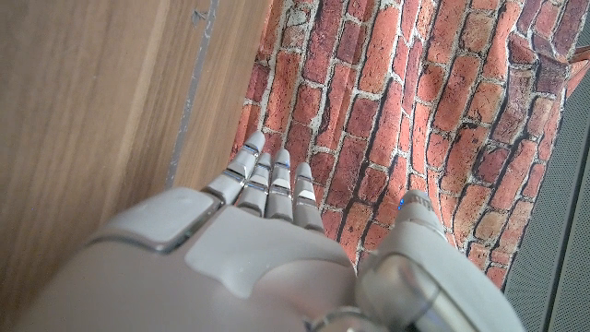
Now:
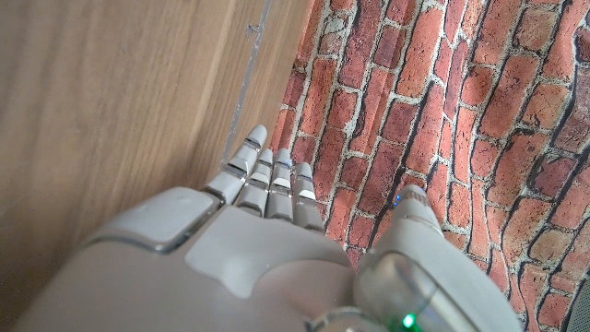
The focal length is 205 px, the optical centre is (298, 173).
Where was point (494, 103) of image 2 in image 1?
[445, 100]
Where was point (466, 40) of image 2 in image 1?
[420, 39]
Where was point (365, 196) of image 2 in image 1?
[333, 191]
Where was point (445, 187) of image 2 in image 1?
[405, 179]
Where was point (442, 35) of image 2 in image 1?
[399, 33]
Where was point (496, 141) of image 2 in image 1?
[447, 134]
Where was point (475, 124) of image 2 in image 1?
[429, 119]
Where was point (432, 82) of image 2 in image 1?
[391, 79]
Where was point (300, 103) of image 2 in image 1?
[265, 98]
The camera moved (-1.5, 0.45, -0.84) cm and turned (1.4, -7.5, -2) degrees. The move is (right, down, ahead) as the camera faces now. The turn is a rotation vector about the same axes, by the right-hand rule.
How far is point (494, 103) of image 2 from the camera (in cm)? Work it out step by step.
Match in image 1: (445, 100)
Lens distortion: small, but non-square pixels can throw off triangulation
Estimated depth ≈ 50.7 cm
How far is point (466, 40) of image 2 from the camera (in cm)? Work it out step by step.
Match in image 1: (420, 39)
Lens distortion: small, but non-square pixels can throw off triangulation
Estimated depth ≈ 51.2 cm
